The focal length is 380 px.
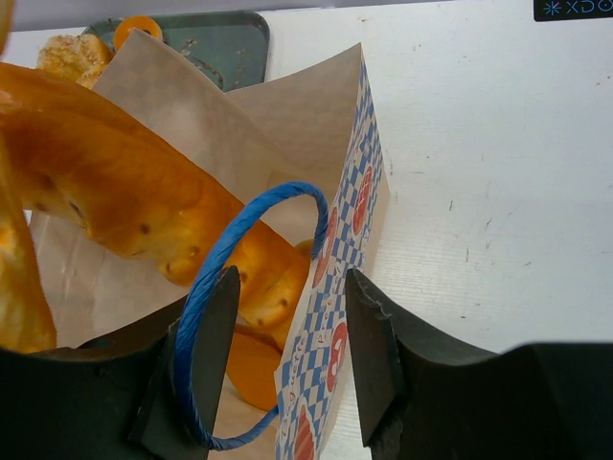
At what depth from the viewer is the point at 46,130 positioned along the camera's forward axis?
16.8 centimetres

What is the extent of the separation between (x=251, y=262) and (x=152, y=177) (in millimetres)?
86

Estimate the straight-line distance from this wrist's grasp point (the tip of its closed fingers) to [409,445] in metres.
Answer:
0.09

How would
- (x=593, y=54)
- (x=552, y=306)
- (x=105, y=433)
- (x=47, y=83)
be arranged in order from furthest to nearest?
(x=593, y=54)
(x=552, y=306)
(x=47, y=83)
(x=105, y=433)

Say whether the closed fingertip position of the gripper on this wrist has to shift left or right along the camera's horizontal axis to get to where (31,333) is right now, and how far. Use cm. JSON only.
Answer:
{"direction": "left", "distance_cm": 8.6}

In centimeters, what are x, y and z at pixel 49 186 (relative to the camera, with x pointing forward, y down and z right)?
(17.7, -2.4, -12.2)

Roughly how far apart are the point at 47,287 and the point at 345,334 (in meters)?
0.20

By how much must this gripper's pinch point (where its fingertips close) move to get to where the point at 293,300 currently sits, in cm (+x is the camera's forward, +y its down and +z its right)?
(13.5, 3.2, -0.4)

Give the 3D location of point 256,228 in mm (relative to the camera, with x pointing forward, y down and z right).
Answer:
(275, -5, -37)

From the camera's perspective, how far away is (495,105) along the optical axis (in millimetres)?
447

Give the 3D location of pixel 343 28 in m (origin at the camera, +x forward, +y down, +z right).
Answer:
(0.503, -0.280, 0.050)

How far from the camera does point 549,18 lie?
1.486 feet

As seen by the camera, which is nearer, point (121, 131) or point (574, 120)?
point (121, 131)

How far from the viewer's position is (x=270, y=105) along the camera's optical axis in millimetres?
243

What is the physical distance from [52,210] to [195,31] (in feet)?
1.49

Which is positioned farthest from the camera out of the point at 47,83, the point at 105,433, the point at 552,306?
the point at 552,306

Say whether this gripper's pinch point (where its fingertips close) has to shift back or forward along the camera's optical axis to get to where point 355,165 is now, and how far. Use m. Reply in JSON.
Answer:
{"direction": "forward", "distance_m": 0.090}

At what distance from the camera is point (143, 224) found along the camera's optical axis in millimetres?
210

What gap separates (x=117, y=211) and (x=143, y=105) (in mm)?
92

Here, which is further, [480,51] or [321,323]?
[480,51]

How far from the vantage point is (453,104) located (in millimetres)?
457

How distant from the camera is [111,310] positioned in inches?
10.38

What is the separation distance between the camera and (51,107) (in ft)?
0.56

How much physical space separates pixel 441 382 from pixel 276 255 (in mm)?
234

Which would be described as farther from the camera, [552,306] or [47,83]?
[552,306]

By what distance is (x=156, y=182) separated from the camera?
20.9cm

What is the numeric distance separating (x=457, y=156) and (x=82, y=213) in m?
0.40
